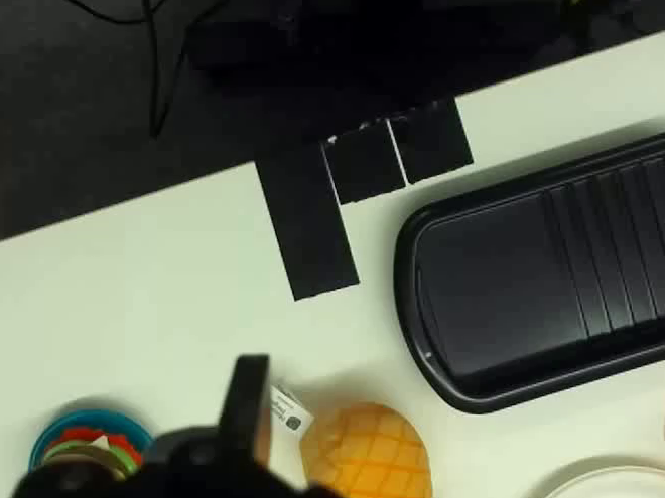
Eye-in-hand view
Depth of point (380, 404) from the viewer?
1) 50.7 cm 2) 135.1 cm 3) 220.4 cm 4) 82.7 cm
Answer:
1)
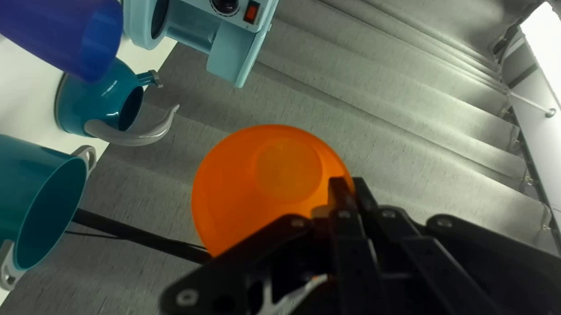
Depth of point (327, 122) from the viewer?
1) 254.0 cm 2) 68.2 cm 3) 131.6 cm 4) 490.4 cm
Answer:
3)
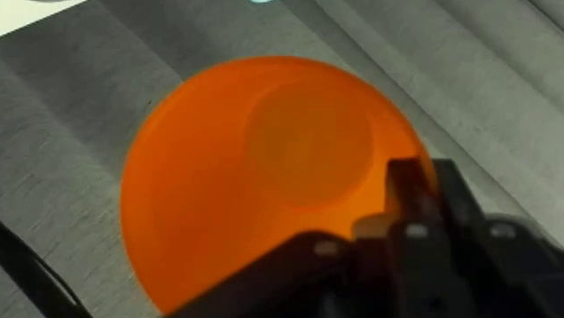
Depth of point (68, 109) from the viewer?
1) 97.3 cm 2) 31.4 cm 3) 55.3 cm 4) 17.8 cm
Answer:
1)
